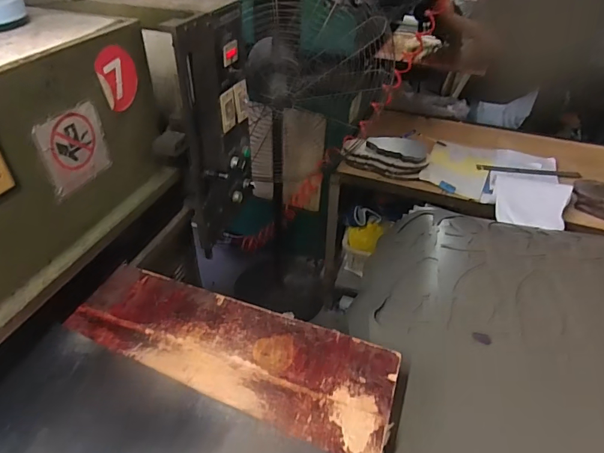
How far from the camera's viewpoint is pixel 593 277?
2.911ft

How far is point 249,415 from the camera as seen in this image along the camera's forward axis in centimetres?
56.5

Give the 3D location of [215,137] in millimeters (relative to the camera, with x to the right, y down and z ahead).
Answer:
(-192, -195, 924)

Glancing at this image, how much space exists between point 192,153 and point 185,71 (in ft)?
0.532

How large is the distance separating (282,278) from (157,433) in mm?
1421

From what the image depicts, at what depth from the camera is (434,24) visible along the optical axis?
66.03 inches

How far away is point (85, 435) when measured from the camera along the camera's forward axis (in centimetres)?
53.2

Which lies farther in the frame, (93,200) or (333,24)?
(333,24)

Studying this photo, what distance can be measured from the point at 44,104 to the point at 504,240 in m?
0.943

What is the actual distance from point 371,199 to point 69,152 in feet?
4.533

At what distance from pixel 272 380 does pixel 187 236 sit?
48.9 centimetres

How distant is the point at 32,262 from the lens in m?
0.603

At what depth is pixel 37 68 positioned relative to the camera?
0.542m

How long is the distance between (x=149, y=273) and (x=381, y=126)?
47.12 inches

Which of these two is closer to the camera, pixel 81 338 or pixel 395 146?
pixel 81 338

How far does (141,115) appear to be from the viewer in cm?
75.7

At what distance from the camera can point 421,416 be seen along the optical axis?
2.099 feet

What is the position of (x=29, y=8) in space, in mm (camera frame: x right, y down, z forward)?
(-472, -377, 720)

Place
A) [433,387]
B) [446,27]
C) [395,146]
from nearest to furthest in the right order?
[433,387], [395,146], [446,27]

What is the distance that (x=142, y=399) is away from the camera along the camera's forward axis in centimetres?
57.4

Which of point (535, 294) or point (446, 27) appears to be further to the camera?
point (446, 27)

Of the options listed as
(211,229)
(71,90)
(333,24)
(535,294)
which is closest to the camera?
(71,90)

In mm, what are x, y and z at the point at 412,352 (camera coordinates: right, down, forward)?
(195, 223, 748)
